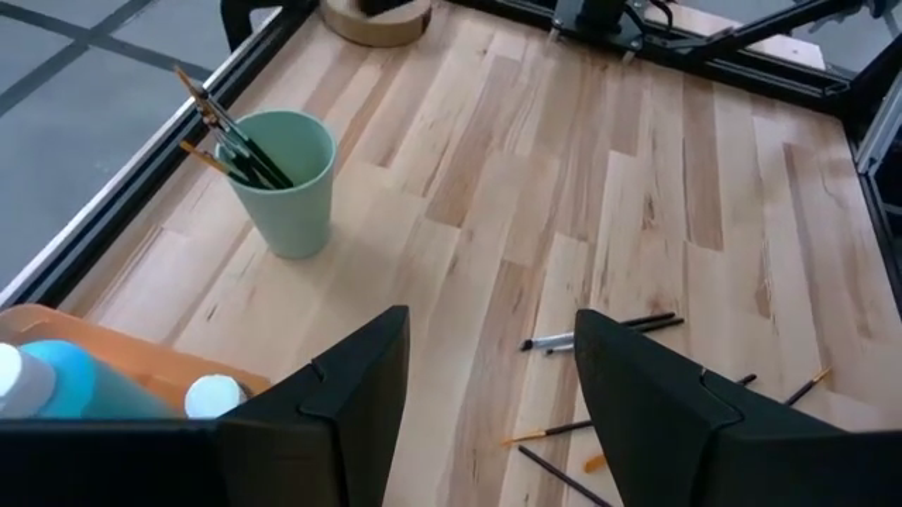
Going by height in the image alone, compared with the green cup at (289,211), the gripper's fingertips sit lower.
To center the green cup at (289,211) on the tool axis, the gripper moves 13.1 centimetres left and 2.7 centimetres down.
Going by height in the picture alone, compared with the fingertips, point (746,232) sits higher.
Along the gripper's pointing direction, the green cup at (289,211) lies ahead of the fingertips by 22.7 centimetres.
